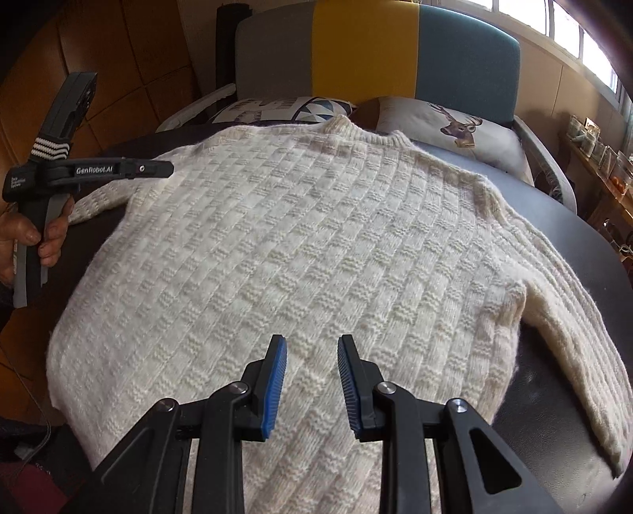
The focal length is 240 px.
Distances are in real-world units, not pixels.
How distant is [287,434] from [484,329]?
0.183 metres

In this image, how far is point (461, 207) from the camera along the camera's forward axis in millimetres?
253

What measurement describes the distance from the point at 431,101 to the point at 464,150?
27.1 cm

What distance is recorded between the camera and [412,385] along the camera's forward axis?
0.157 metres

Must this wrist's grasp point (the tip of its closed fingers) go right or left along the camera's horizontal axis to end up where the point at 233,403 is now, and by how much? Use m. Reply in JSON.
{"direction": "left", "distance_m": 0.027}

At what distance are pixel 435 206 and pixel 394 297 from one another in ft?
0.452

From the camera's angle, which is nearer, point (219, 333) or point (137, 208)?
point (219, 333)

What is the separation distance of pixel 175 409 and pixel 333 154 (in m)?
0.340

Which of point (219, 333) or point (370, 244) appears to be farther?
point (370, 244)

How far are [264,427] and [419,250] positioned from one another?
0.709 ft

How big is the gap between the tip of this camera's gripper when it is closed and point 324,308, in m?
0.075

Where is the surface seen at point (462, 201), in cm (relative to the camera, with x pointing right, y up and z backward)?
(19.3, 9.7, -25.5)

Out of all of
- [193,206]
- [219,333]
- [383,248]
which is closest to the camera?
[219,333]

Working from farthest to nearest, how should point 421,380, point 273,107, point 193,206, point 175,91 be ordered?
point 175,91, point 273,107, point 193,206, point 421,380

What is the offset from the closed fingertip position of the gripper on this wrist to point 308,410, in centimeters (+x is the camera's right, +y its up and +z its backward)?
(-0.2, -6.0, -2.8)

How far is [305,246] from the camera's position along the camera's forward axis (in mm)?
239

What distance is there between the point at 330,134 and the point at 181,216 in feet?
0.798

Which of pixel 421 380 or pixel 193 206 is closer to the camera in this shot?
pixel 421 380

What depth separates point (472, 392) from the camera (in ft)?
0.473

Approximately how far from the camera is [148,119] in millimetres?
918

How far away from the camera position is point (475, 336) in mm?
170

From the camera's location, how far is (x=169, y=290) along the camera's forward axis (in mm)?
211

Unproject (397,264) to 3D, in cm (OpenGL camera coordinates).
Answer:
(8.3, 1.2, -22.1)

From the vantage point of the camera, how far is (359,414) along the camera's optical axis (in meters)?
0.071

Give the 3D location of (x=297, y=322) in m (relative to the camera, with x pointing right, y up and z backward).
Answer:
(-0.011, -0.037, -0.197)

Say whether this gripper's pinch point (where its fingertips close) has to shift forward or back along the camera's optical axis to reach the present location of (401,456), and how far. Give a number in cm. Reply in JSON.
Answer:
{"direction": "back", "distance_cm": 8.1}

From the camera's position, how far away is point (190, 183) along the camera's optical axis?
30.1 cm
